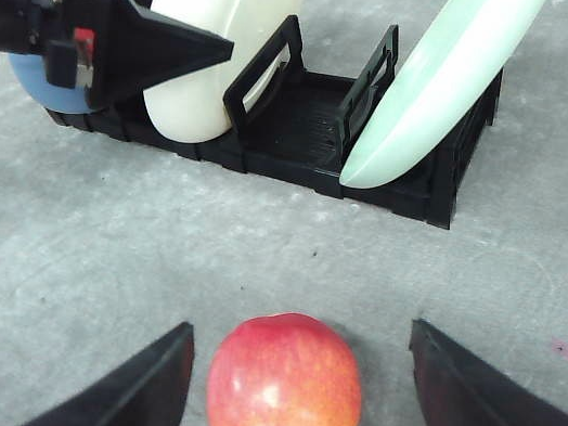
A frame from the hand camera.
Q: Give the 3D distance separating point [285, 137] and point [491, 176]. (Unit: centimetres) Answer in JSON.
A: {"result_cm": 16.7}
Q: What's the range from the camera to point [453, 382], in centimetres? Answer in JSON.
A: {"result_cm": 9.4}
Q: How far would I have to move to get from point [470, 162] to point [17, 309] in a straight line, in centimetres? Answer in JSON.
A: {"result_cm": 35.4}
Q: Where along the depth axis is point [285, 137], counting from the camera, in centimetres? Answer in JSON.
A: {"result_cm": 41.6}
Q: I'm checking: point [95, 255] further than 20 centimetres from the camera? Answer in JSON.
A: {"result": true}
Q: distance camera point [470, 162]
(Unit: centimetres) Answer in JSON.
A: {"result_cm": 36.4}
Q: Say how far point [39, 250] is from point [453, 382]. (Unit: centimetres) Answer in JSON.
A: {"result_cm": 38.5}
